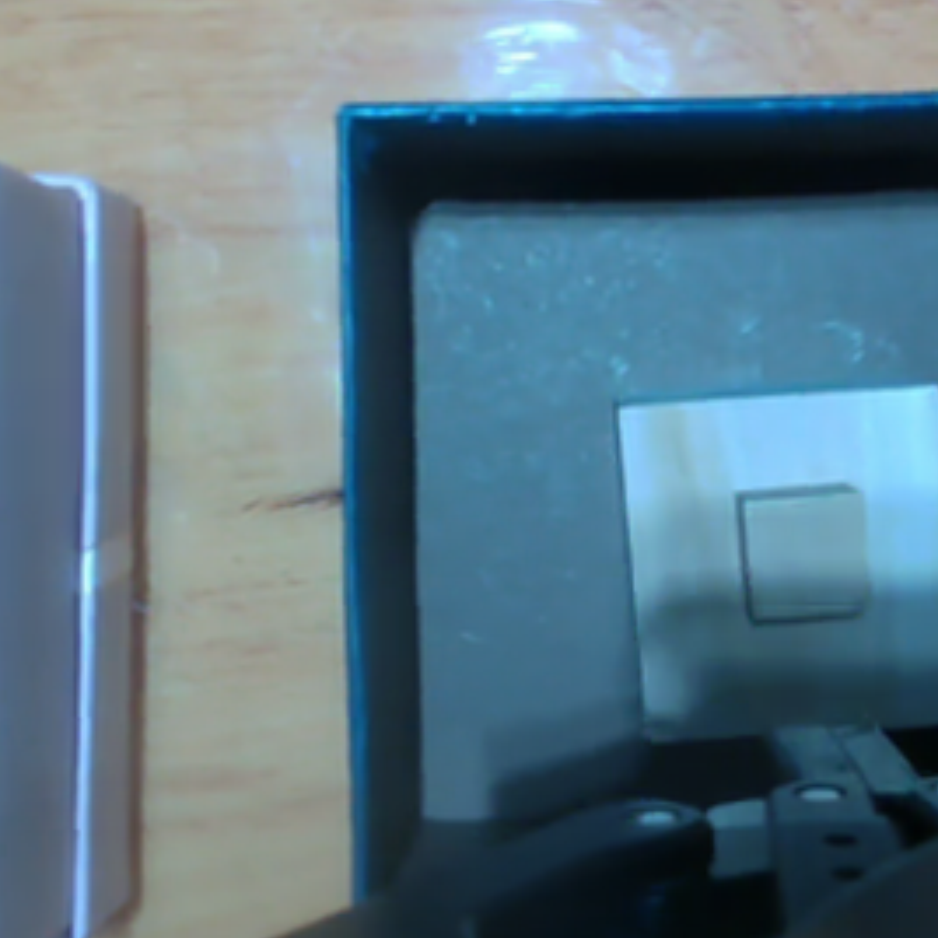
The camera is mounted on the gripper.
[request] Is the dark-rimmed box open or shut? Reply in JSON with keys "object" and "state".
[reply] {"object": "dark-rimmed box", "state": "open"}
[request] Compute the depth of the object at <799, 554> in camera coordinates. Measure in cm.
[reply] 27.6
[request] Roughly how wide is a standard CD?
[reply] A standard CD is about 12 cm across.
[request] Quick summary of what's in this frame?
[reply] A dark gripper reaches over an open-topped box with a grey interior holding a pale square piece with a smaller square outline on it, all on a light wooden surface with a pale boxy object at left.
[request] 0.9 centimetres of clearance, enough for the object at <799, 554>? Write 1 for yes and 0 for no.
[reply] 0
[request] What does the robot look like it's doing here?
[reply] It seems to be picking up or placing the pale square piece in the box.
